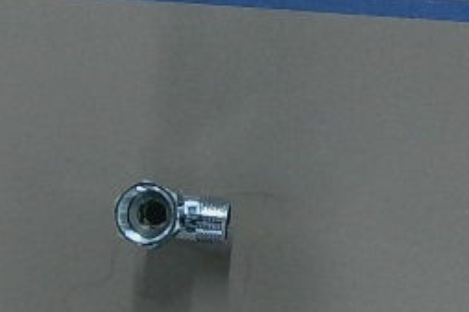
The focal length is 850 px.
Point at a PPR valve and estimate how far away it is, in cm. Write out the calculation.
Position in the image: (152, 215)
Edge pixels: (115, 215), (229, 215)
Span in pixels = 229 - 115 = 114 px
Actual span: about 4.6 cm
Depth = focal length * actual span / span in pixels = 850 * 4.6 / 114 = 34.3 cm
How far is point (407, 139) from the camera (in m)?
0.39
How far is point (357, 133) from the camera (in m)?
0.39
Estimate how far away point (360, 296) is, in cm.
38.2
